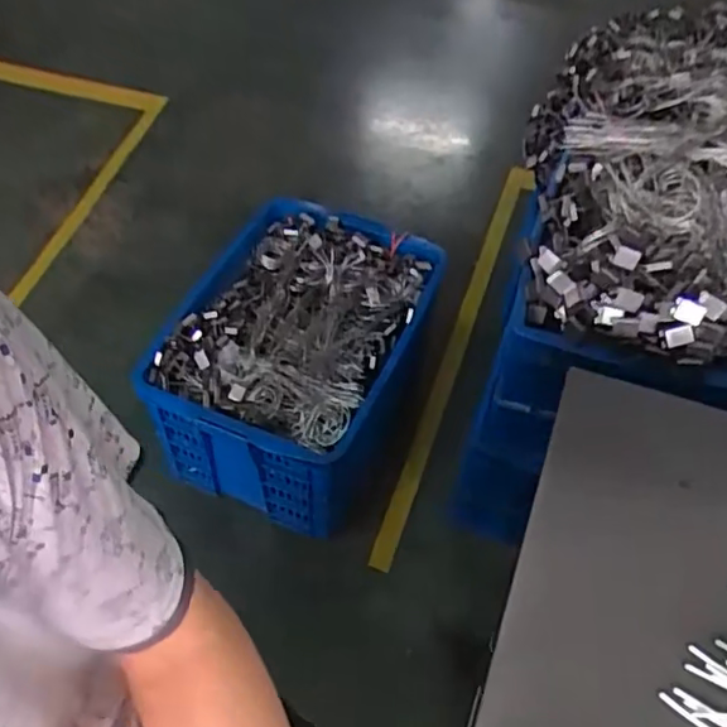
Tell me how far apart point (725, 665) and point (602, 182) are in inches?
28.41

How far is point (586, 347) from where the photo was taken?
3.354 feet

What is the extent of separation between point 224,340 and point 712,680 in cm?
104.8

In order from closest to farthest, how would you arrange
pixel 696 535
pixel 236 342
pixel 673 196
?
pixel 696 535
pixel 673 196
pixel 236 342

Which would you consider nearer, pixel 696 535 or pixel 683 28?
pixel 696 535

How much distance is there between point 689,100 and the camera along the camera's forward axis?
114.7 cm

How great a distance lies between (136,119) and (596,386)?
2082mm

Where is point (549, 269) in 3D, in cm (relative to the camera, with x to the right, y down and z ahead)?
(26.4, -13.1, 105.0)

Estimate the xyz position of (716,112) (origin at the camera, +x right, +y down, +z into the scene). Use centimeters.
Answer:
(51.7, -36.4, 112.4)

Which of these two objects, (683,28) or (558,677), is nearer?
(558,677)

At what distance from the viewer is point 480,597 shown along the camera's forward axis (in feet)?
4.543

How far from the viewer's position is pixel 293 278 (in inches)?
64.36

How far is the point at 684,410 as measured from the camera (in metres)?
0.804

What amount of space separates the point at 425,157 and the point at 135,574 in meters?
2.211

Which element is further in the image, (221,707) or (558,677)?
(558,677)

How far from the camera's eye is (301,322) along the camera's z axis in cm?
156.1

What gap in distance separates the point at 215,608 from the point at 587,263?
81.7 cm

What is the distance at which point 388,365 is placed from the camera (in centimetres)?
148.1

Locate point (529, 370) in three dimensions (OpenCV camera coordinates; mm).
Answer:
(253, 13, 1113)

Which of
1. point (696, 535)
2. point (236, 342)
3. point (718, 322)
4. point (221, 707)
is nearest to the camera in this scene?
point (221, 707)

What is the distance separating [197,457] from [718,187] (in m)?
1.053

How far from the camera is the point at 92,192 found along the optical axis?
238.4 cm

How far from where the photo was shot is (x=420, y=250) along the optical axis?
155.2 centimetres
